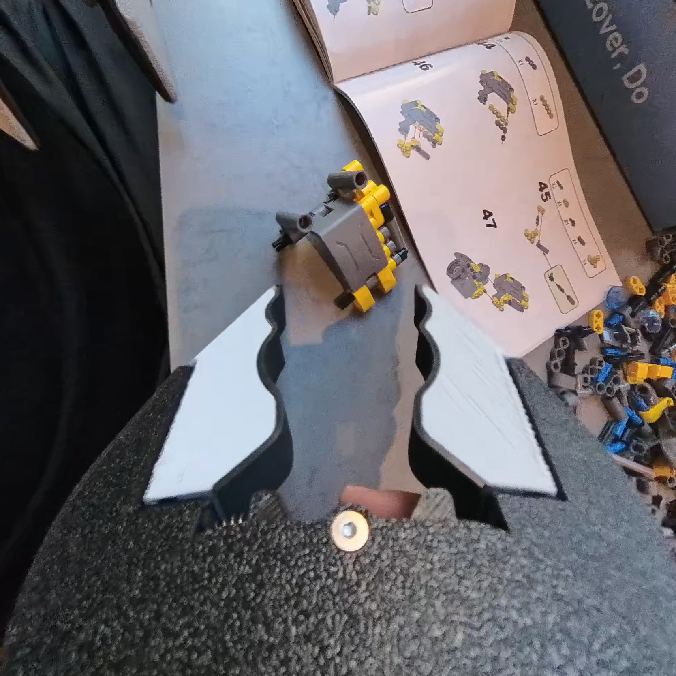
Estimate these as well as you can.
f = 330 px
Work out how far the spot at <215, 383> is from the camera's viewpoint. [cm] 8.7 centimetres.
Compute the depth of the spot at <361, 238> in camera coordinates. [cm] 14.6 centimetres.
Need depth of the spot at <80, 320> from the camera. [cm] 14.3 centimetres.
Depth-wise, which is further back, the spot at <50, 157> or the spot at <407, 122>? The spot at <407, 122>.
